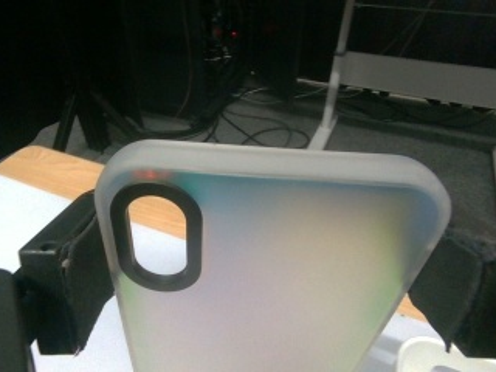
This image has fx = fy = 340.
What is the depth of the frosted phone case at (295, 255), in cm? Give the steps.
Real span ≈ 7.0 cm
Edge pixels: (107, 255), (430, 255)
Apparent span = 430 − 107 = 323 px
Distance = focal length × real span ÷ apparent span = 340 × 7.0 ÷ 323 = 7.4 cm
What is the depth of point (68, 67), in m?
1.33
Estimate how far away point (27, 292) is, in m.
0.07
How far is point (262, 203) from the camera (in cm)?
6.6
